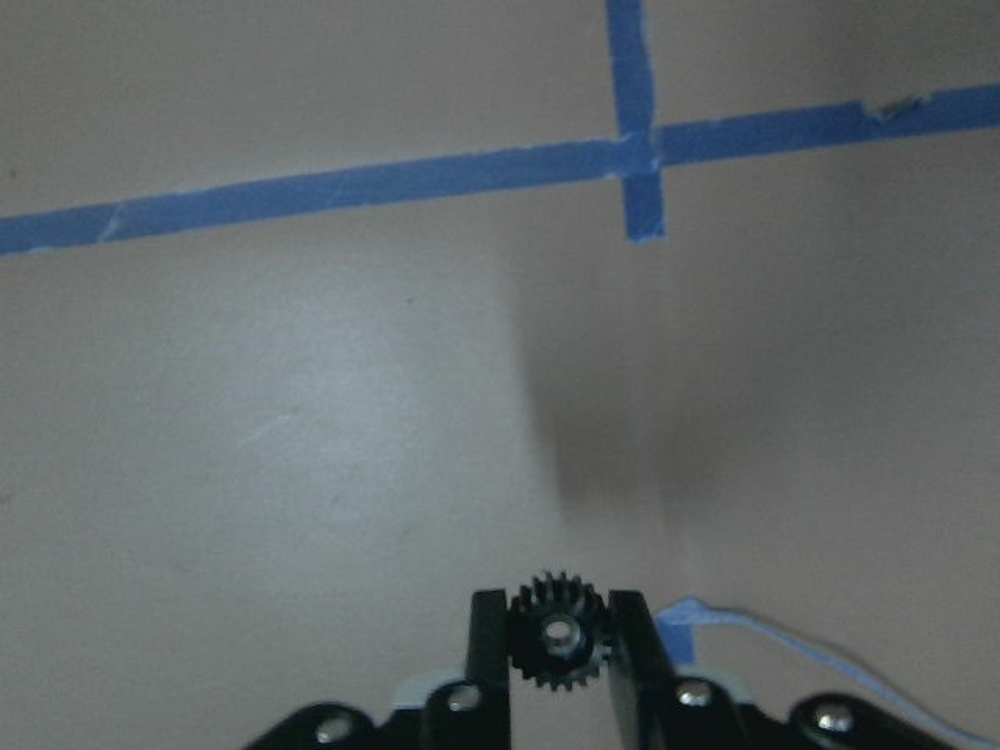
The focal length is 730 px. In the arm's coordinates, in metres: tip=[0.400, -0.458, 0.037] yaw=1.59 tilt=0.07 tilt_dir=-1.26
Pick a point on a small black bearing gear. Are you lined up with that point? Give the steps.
Small black bearing gear: pixel (558, 639)
Going straight down, the gripper lands at: (555, 558)
Offset right in the image ≈ 0.001 m
Offset up in the image ≈ 0.006 m (measured parallel to the ground, though from here the point appears below the landing spot)
Image right, in the arm's axes = (cos(yaw), sin(yaw)) = (cos(1.59), sin(1.59)) = (-0.019, 1.000)
Image up, in the arm's axes = (-sin(yaw), cos(yaw)) = (-1.000, -0.019)
Move = offset right * image right + offset up * image up = 0.001 * (-0.019, 1.000) + 0.006 * (-1.000, -0.019) = (-0.006, 0.001) m
New position = tip + move = (0.400, -0.458) + (-0.006, 0.001) = (0.394, -0.457) m
Length of the move = sqrt((-0.006)^2 + 0.001^2) = 0.006 m
Lined up (within 0.02 m)? 0.006 < 0.02, so yes
